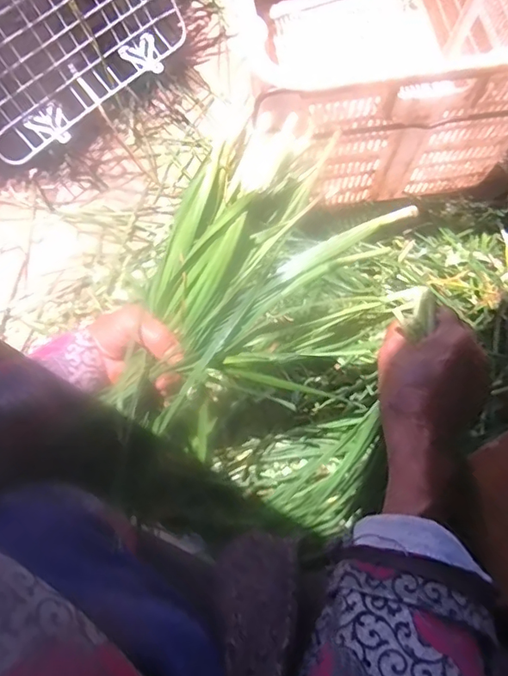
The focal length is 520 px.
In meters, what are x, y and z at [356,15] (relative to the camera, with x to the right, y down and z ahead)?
(0.226, -0.722, 1.106)

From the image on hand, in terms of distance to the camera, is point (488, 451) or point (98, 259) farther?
point (98, 259)

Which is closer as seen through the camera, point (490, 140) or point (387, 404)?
point (387, 404)

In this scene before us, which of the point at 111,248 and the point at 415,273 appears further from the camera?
the point at 111,248

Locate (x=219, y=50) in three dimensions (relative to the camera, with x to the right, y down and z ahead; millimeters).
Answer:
(-78, -653, 1120)

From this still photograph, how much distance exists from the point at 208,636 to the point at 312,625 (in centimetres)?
7.0

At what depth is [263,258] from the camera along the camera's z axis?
1.406 ft

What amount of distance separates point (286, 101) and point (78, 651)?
61.3cm

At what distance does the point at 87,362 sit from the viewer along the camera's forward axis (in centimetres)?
45.2

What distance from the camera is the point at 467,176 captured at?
92.2cm

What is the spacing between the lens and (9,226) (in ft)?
3.15

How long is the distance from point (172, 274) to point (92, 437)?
151 millimetres

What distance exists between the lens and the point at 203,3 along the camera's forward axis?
1.16 m

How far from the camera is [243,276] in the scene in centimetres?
42.3

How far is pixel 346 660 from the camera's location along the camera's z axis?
0.30 m

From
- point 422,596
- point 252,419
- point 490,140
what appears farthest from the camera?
point 490,140

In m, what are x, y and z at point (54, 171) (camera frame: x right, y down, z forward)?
(-0.400, -0.337, 1.007)

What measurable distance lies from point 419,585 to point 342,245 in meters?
0.24

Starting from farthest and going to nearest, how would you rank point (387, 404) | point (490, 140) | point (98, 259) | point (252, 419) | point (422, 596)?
1. point (98, 259)
2. point (490, 140)
3. point (252, 419)
4. point (387, 404)
5. point (422, 596)

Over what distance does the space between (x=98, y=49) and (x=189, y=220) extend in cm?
67.0

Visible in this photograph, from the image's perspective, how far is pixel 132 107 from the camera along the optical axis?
41.50 inches

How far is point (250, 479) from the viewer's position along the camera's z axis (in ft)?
2.01

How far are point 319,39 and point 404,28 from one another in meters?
0.19
